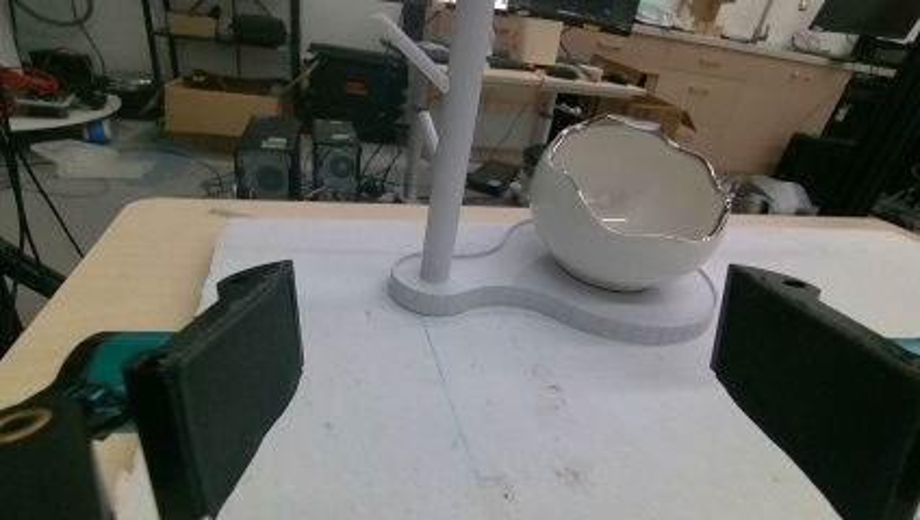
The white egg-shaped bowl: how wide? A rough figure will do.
Roughly 5 inches
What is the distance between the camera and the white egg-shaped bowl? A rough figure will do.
Roughly 15 inches
